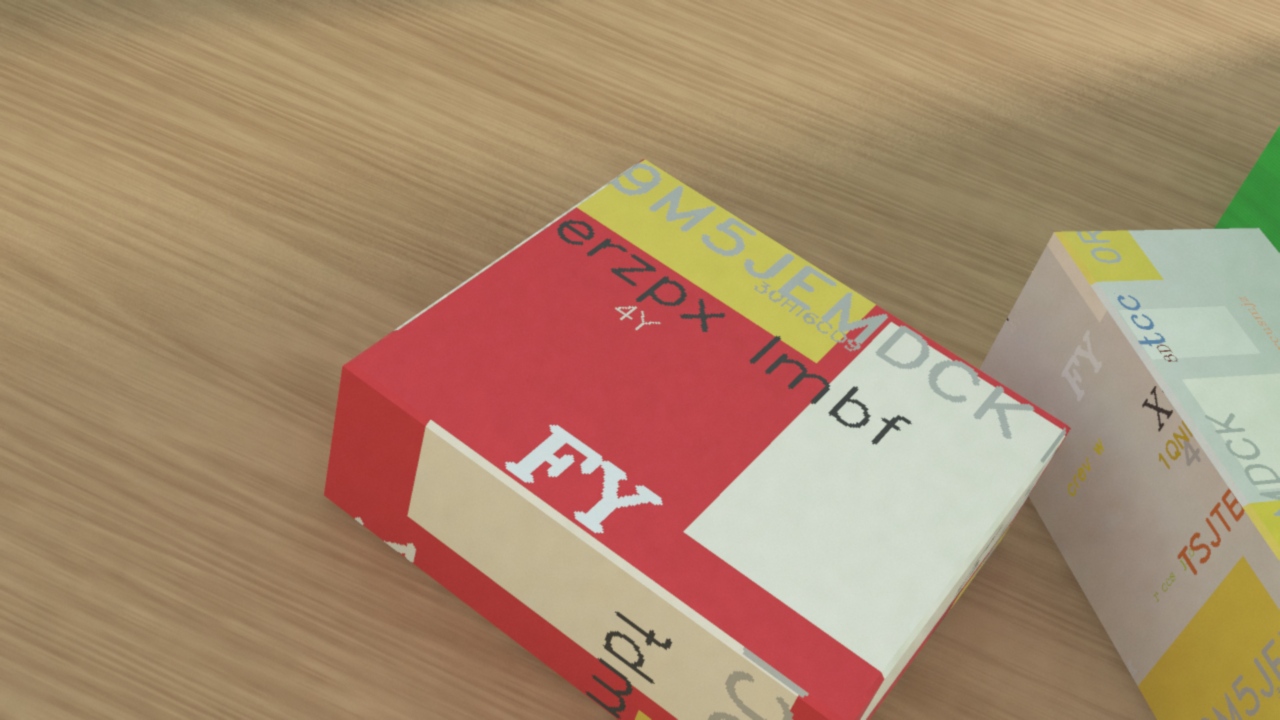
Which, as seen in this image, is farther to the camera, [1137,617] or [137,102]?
[137,102]

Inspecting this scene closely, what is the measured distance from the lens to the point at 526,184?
0.30 m

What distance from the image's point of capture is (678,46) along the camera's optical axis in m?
0.35

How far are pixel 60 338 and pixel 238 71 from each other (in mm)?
81

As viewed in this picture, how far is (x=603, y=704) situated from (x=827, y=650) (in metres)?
0.04

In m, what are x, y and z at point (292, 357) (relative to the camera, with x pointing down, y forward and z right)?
(0.000, 0.255, -0.057)

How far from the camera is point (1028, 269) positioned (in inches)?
12.60

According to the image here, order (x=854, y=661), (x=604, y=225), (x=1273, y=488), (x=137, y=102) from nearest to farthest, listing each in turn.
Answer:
(x=854, y=661) → (x=1273, y=488) → (x=604, y=225) → (x=137, y=102)

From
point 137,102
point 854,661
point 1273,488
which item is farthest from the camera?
point 137,102

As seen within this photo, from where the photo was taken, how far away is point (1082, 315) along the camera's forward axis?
0.26 meters

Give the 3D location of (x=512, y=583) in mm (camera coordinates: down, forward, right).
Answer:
(31, 218, -18)

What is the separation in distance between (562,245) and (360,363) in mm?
43

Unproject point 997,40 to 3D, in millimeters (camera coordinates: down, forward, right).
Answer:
(-79, 385, 89)

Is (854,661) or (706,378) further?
(706,378)

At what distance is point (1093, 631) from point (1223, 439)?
41 mm

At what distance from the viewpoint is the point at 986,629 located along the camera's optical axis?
0.25 meters

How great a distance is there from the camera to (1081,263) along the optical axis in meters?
0.26

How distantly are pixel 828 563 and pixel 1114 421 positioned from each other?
6.6cm

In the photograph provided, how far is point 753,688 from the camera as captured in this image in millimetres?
198

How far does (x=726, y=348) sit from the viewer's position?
0.774 ft

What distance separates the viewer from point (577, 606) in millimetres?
212

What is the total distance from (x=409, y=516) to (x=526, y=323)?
0.03 m
